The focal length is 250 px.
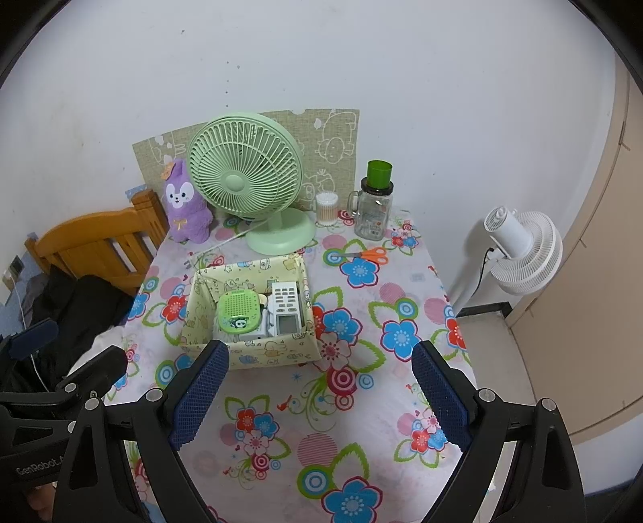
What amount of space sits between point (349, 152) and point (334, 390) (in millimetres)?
534

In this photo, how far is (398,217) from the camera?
659 millimetres

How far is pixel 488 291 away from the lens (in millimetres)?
1110

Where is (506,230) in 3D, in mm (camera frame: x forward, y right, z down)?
(545, 527, -127)

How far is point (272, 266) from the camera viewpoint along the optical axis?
422 mm

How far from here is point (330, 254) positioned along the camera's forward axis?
22.24 inches

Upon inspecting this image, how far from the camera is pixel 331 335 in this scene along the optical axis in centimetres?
43.0

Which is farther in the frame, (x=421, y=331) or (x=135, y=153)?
(x=135, y=153)

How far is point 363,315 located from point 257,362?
21.1cm

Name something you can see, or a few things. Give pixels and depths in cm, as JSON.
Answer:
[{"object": "white floor fan", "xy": [522, 250], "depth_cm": 55.6}, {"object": "cotton swab jar", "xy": [326, 208], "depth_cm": 59.5}, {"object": "green lid", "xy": [379, 175], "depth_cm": 46.9}, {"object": "green desk fan", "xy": [245, 169], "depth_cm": 35.7}, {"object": "pale yellow patterned box", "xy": [265, 354], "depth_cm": 33.9}, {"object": "small screen", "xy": [288, 325], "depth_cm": 38.2}]

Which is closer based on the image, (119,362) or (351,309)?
(119,362)

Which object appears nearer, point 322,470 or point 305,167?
point 322,470

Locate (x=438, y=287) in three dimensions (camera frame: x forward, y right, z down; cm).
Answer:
(49.5, 25.7, 2.5)

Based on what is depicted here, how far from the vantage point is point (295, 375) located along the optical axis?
1.251 feet

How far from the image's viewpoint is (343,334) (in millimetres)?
430

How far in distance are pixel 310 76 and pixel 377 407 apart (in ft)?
2.16

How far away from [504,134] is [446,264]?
548 mm

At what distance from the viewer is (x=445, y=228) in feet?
2.49
